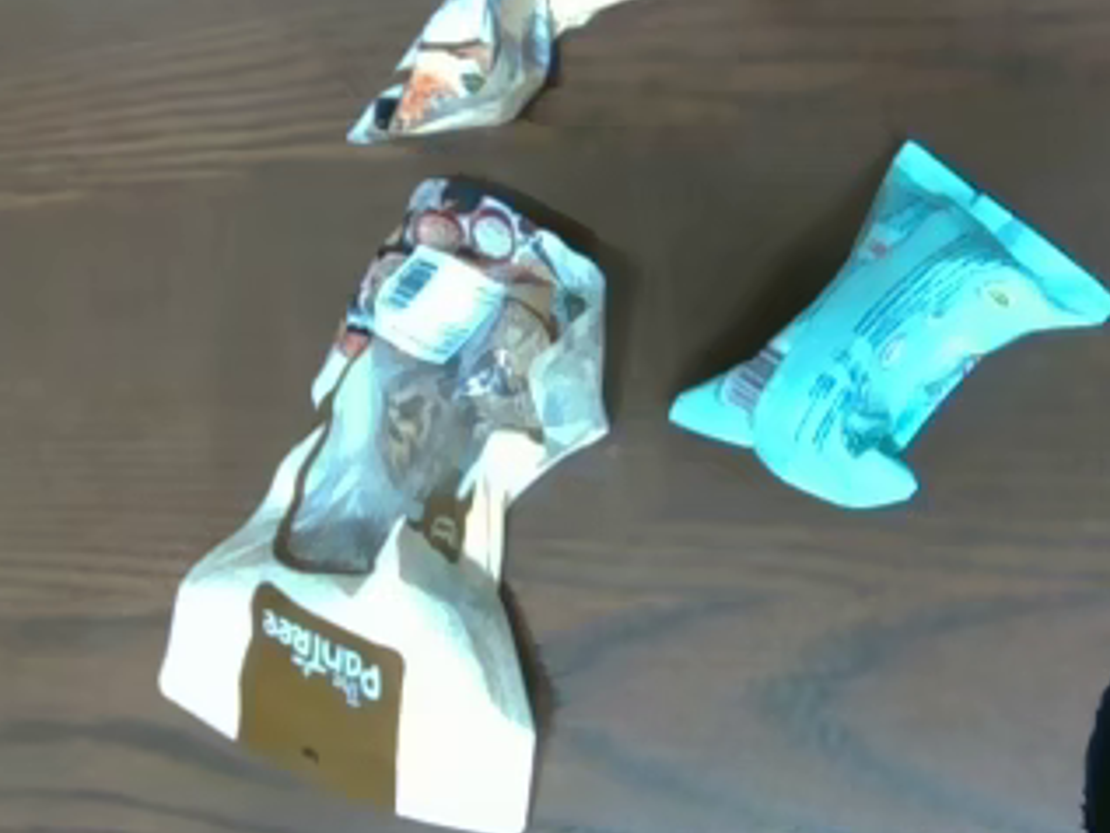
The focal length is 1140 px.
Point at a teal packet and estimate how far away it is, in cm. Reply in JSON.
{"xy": [950, 281], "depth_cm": 34.8}
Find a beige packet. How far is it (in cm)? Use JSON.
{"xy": [344, 652], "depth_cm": 37.6}
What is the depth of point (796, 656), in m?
0.370
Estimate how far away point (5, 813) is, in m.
0.445
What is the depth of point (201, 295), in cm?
48.9
